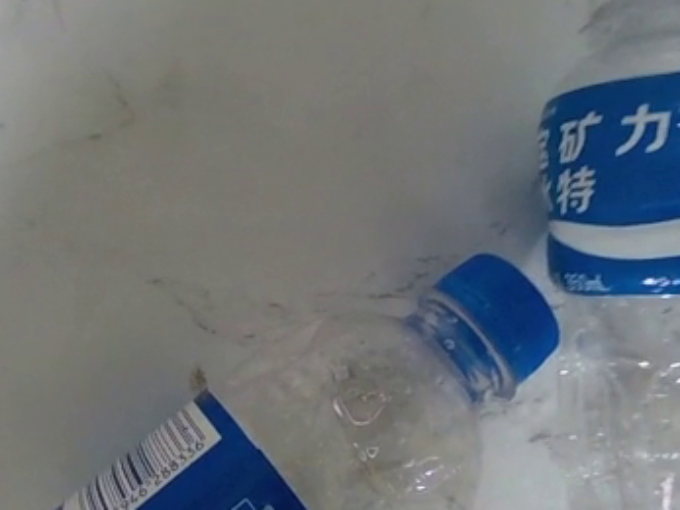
Query: In a copy of this image mirrored left-to-right, is the blue-capped bottle at (300,491) to the right or left of the blue cap at (492,295)?
A: left B: right
Result: B
Query: Suppose the blue cap at (492,295) is moved to where the blue-capped bottle at (300,491) now sits. Which way does it go in the image, left or right?
A: left B: right
Result: A
